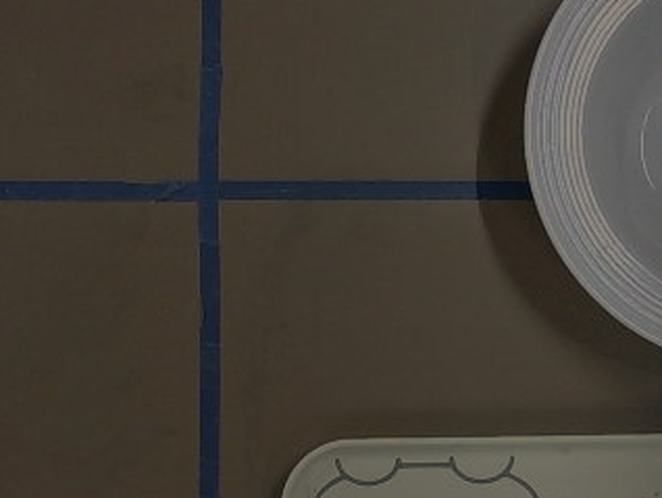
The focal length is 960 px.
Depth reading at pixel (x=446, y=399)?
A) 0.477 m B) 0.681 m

A

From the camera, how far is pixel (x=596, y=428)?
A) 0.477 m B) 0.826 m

A

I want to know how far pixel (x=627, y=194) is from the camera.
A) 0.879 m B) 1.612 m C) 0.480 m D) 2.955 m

C

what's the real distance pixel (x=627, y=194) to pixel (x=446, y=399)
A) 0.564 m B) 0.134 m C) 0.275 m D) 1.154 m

B

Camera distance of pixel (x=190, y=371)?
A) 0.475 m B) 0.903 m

A

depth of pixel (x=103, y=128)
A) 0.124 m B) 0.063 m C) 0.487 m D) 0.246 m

C

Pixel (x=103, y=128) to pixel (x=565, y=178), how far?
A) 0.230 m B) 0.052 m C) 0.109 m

A

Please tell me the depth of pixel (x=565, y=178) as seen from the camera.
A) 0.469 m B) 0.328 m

A

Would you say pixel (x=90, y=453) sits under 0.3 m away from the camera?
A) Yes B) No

B

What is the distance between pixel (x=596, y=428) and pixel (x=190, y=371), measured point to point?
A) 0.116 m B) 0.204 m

B

